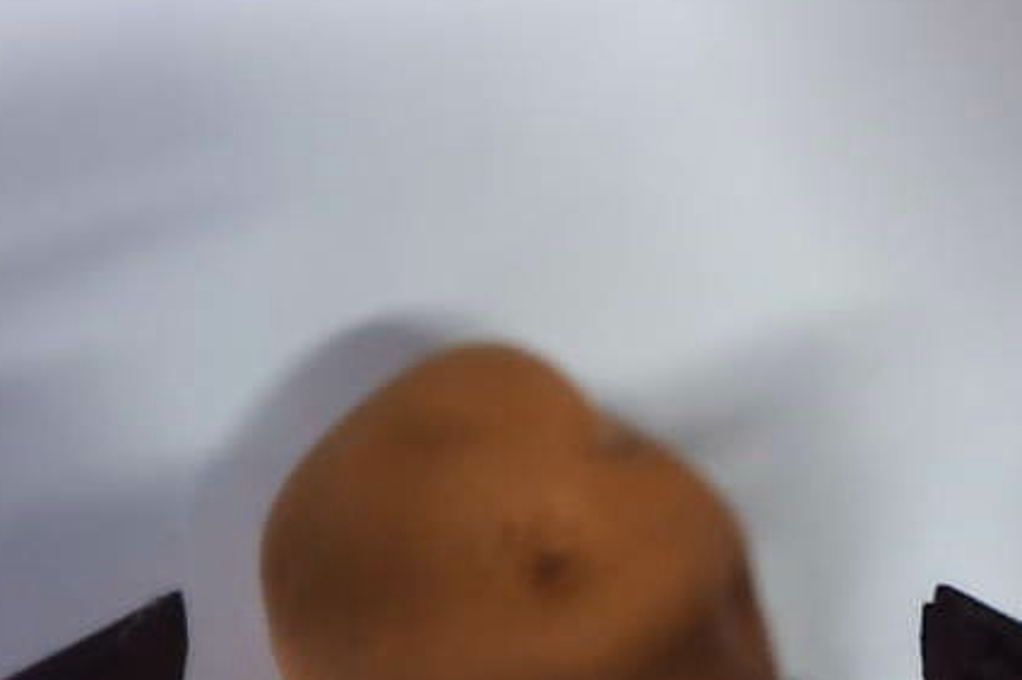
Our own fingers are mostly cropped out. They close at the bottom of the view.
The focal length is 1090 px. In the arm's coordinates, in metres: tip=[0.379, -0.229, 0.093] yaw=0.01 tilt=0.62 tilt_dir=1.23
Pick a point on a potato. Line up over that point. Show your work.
Potato: at (530, 673)
Going straight down, the gripper lands at: (550, 669)
Offset right in the image ≈ -0.002 m
Offset up in the image ≈ 0.000 m
Image right, in the arm's axes = (cos(yaw), sin(yaw)) = (cos(0.01), sin(0.01)) = (1.000, 0.010)
Image up, in the arm's axes = (-sin(yaw), cos(yaw)) = (-0.010, 1.000)
Move = offset right × image right + offset up × image up = -0.002 × (1.000, 0.010) + 0.000 × (-0.010, 1.000) = (-0.002, 0.000) m
New position = tip + move = (0.379, -0.229) + (-0.002, 0.000) = (0.377, -0.229) m
Length of the move = √((-0.002)² + 0.000²) = 0.002 m
Lined up already (within 0.02 m)? 0.002 < 0.02, so yes
